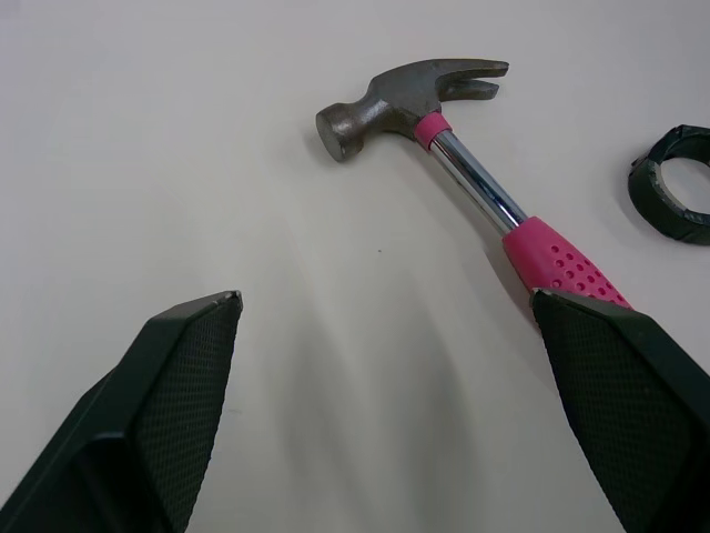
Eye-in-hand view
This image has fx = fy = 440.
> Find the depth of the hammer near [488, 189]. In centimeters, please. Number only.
15
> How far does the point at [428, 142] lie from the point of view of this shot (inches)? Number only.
6
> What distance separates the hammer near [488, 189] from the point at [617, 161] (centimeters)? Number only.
5
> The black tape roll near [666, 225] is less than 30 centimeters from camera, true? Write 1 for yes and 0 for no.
1
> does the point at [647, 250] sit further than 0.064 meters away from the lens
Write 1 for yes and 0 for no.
1
